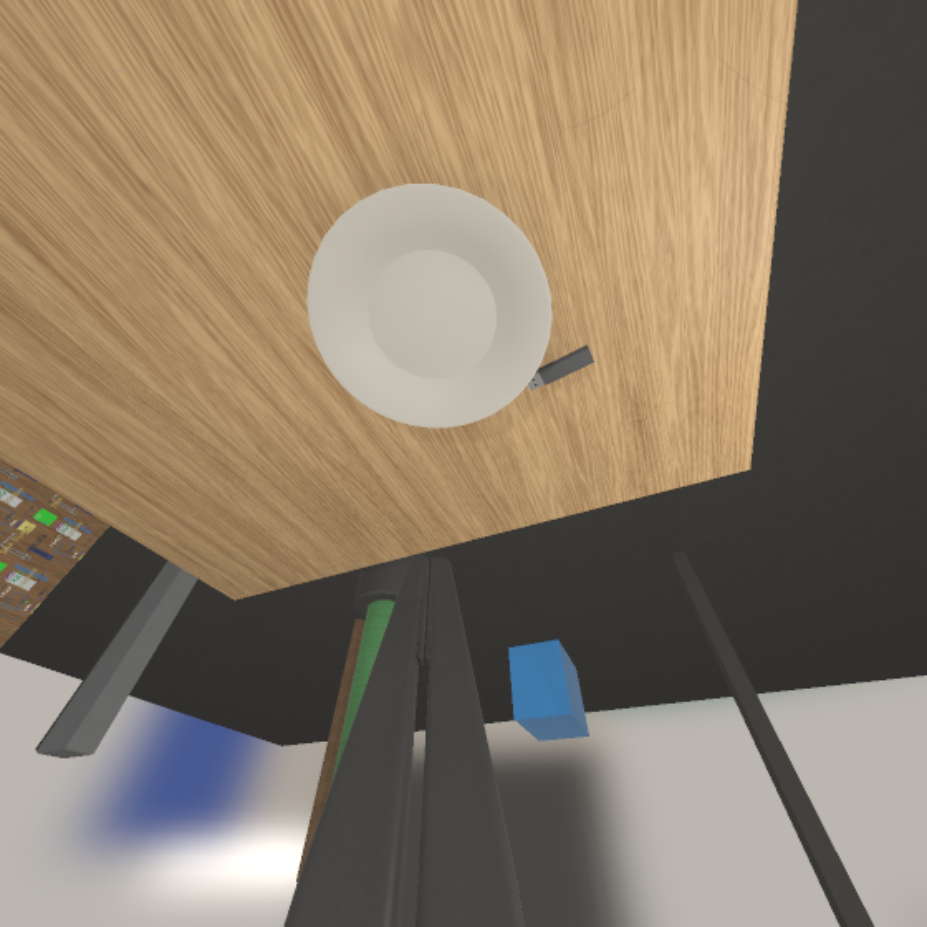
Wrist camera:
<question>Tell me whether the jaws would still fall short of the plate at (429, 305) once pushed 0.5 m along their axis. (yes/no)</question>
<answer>no</answer>
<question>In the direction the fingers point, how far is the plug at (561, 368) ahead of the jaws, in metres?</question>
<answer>about 0.201 m</answer>
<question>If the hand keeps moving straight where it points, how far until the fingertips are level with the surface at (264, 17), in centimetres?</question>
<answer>about 21.0 cm</answer>
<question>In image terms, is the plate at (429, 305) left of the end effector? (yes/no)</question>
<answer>yes</answer>
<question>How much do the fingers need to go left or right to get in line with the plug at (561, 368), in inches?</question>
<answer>3.5 in right</answer>
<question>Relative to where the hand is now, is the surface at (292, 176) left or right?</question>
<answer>left</answer>
